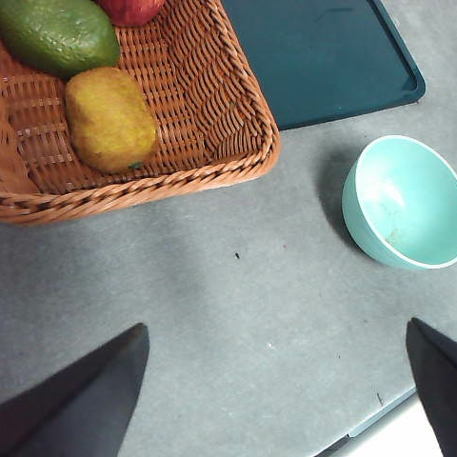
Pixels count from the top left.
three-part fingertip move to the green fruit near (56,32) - Left: 14cm / up: 9cm / forward: 20cm
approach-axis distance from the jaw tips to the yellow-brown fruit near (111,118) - 17cm
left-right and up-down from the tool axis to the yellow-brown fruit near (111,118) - Left: 11cm / up: 4cm
